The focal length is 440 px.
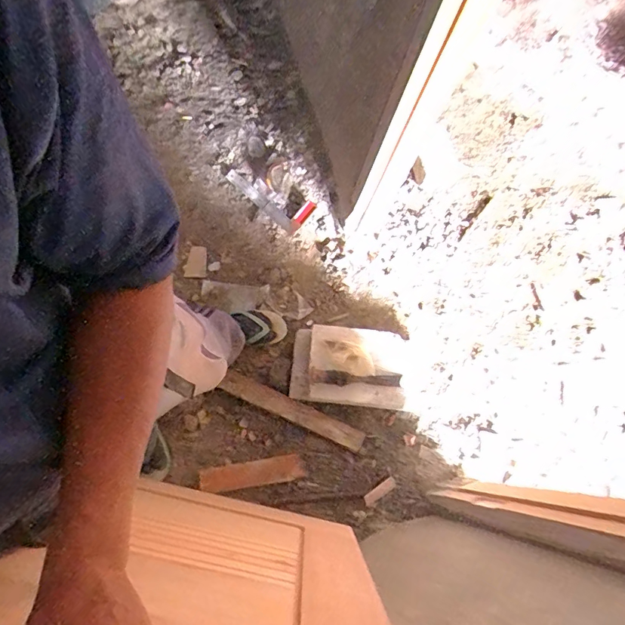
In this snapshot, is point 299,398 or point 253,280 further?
point 253,280

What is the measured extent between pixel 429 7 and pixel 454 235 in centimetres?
78.9

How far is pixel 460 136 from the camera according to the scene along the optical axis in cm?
151.5

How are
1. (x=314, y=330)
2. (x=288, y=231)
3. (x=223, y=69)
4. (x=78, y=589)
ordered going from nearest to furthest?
(x=78, y=589) → (x=314, y=330) → (x=288, y=231) → (x=223, y=69)

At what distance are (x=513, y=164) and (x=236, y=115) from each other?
36.62 inches

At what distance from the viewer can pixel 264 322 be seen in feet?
4.45

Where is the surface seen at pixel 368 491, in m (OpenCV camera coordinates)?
(0.151, 0.483, 1.190)

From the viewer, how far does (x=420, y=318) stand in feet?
4.47

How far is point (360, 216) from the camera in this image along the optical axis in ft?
4.36

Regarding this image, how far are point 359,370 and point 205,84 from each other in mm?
1120

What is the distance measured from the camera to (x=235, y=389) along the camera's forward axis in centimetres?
125.4

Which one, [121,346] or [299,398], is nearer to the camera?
[121,346]

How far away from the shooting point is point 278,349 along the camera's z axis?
4.366ft

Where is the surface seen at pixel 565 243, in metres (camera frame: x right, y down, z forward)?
(0.811, -0.221, 1.420)

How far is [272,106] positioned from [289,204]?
1.343 ft

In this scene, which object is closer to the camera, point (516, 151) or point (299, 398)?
point (299, 398)

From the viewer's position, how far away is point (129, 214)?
11.98 inches

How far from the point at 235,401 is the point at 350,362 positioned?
0.38m

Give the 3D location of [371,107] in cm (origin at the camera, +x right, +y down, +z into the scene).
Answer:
(14.6, -50.4, 109.3)

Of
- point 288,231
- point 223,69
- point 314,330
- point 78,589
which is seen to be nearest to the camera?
point 78,589

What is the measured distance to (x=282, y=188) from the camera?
4.471 feet

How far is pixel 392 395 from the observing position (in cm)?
112.9

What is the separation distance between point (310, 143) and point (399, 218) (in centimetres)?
37.8
